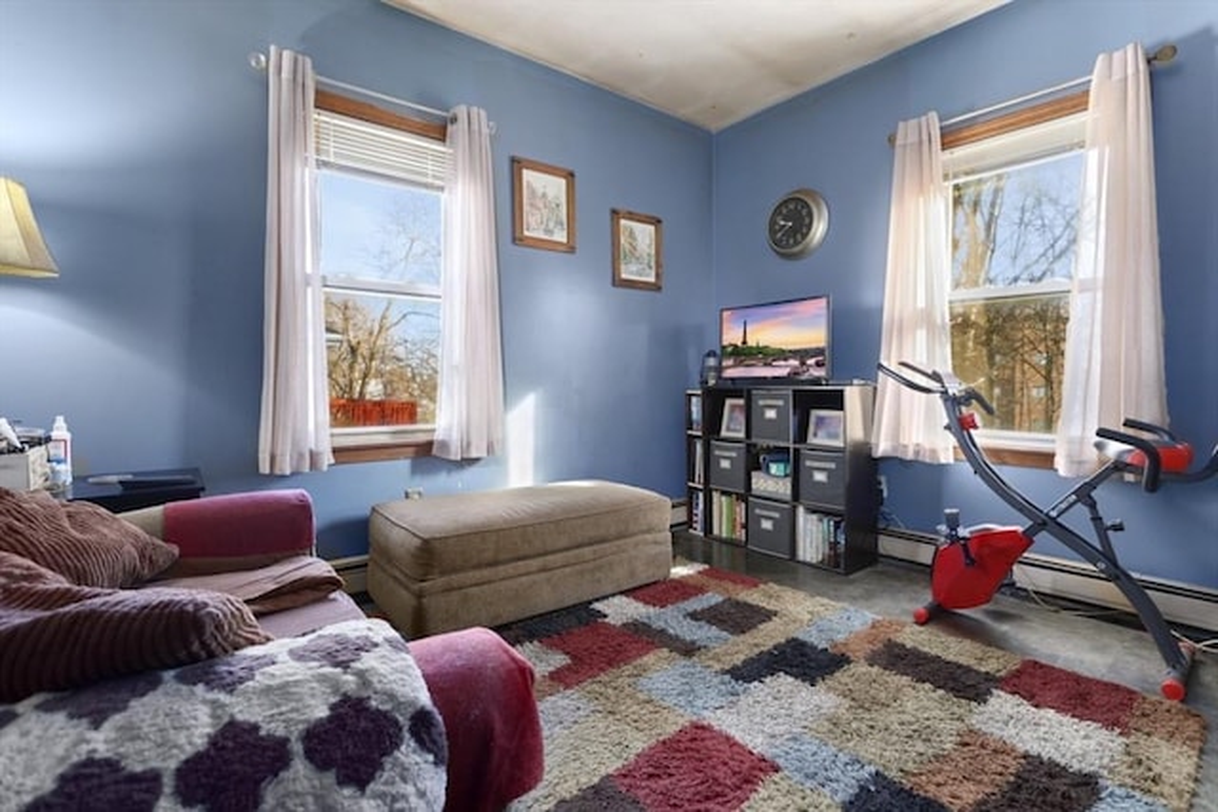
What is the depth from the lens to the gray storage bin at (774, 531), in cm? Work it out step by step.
Edges: (770, 501), (770, 554)
Real size across the view ≈ 31.2 cm
Size in the image = 554 - 501 = 53 px
Focal length ≈ 590 px
Distance from the camera = focal length · real size / size in the image = 590 · 31.2 / 53 = 347.3 cm
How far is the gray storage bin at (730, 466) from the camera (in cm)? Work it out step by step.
Edges: (727, 441), (727, 490)
Real size across the view ≈ 30.9 cm
Size in the image = 490 - 441 = 49 px
Distance from the camera = focal length · real size / size in the image = 590 · 30.9 / 49 = 372.1 cm
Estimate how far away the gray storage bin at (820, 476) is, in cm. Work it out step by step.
Edges: (822, 451), (822, 506)
Real size across the view ≈ 30.3 cm
Size in the image = 506 - 451 = 55 px
Distance from the camera = focal length · real size / size in the image = 590 · 30.3 / 55 = 325.0 cm
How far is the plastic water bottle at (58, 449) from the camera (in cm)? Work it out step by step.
Edges: (60, 415), (62, 491)
Real size across the view ≈ 25.1 cm
Size in the image = √((62 - 60)² + (491 - 415)²) = 76 px
Distance from the camera = focal length · real size / size in the image = 590 · 25.1 / 76 = 194.9 cm
